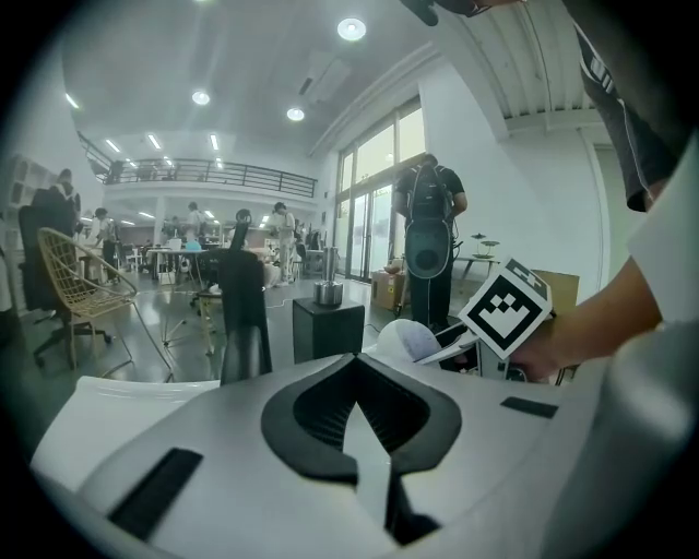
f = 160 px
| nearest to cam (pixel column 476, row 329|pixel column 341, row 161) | Pixel column 476, row 329 |
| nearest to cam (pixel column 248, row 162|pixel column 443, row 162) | Pixel column 443, row 162 |
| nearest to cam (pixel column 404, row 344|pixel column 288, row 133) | Pixel column 404, row 344 |
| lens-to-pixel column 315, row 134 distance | 14.5 feet |
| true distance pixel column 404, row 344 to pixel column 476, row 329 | 0.3 feet |
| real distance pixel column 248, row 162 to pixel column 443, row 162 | 18.1 feet |
